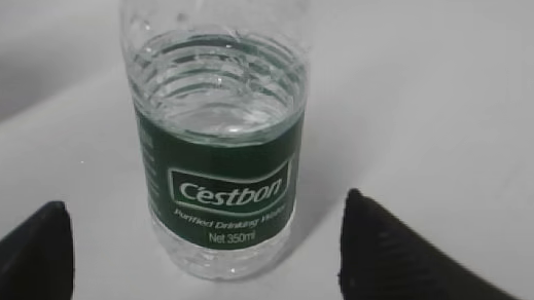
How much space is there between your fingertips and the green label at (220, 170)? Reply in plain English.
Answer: Distance from the fingertips to the green label at (220, 170): 3.8 cm.
